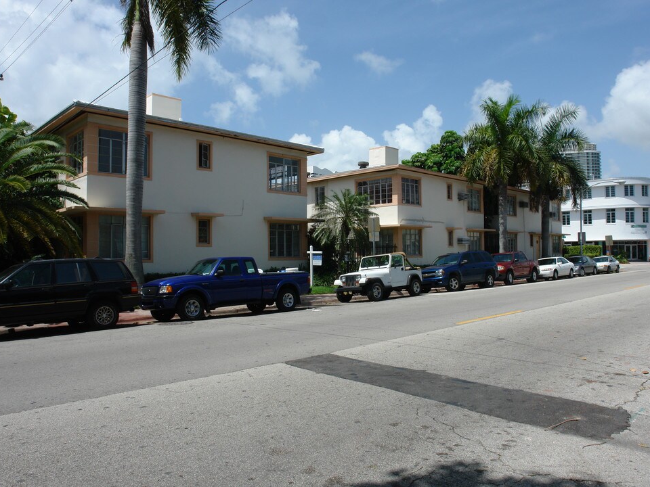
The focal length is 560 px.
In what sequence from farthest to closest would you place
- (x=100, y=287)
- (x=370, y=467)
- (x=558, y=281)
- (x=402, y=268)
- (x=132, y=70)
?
(x=558, y=281) > (x=402, y=268) > (x=132, y=70) > (x=100, y=287) > (x=370, y=467)

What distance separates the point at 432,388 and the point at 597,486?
2882 mm

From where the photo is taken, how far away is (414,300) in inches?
777

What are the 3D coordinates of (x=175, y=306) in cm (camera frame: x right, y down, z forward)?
(-386, 162, 1451)

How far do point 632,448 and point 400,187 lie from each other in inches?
1045

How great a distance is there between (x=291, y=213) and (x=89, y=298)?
542 inches

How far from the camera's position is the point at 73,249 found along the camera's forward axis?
17.0 metres

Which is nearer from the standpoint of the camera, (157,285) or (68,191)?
(157,285)

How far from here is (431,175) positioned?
33519 millimetres

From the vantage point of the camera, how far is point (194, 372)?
8.09 meters

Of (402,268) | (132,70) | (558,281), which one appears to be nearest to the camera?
(132,70)

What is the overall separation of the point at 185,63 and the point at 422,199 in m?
18.1

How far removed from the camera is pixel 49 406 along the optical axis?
6.45 m

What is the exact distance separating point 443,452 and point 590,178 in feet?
253

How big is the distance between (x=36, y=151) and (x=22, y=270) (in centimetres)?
599

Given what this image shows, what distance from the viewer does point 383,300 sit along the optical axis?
20606 mm

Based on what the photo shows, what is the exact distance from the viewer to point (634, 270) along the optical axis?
42.6m

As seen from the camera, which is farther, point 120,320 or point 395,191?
point 395,191

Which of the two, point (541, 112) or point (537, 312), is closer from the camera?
point (537, 312)

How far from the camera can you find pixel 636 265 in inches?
2180

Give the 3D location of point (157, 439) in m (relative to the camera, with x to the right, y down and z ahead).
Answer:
(-1.56, 1.83, 5.23)

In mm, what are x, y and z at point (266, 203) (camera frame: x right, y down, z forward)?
(-2635, -1816, 25205)

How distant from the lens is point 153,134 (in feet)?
70.9
